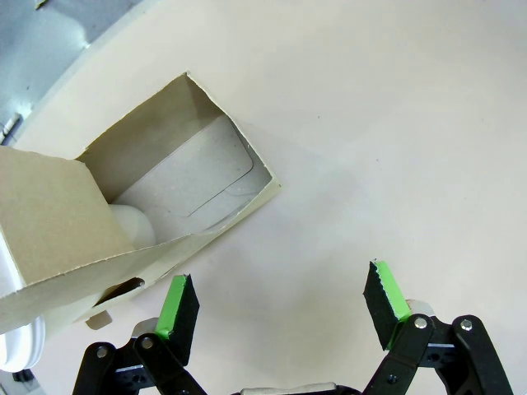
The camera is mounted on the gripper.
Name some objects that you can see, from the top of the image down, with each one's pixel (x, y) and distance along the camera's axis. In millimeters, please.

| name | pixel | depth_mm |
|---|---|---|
| open cardboard box | [177, 158] | 256 |
| white round object | [135, 224] | 232 |

